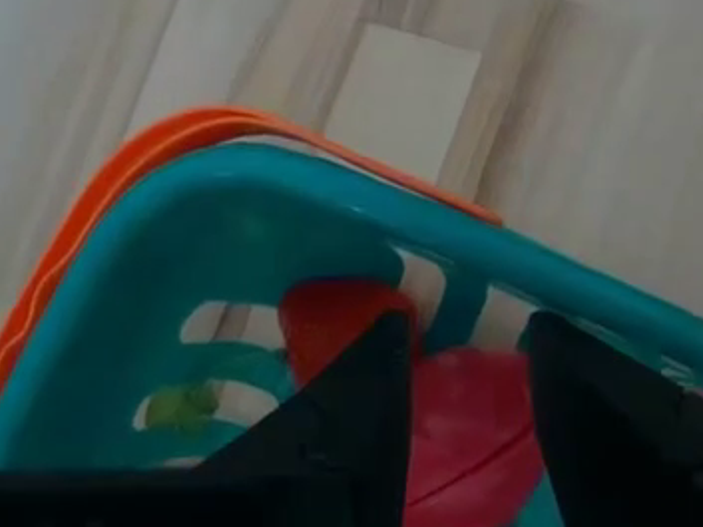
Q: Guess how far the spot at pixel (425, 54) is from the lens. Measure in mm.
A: ~212 mm
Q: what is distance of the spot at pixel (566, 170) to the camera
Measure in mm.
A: ~199 mm
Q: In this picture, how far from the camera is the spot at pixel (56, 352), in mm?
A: ~134 mm
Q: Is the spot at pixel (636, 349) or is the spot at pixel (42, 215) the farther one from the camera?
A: the spot at pixel (42, 215)
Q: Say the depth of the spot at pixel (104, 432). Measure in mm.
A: ~165 mm
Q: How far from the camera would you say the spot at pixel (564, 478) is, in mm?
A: ~87 mm
